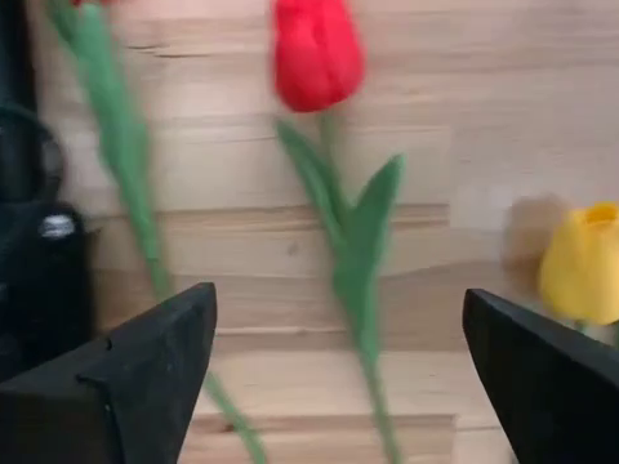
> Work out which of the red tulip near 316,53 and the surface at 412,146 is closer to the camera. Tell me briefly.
That would be the red tulip near 316,53.
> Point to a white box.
I can't answer that: there isn't a white box in the photo.
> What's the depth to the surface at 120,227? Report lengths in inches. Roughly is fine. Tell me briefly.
About 7 inches from the camera.
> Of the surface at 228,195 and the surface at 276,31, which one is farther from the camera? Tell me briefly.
The surface at 228,195.
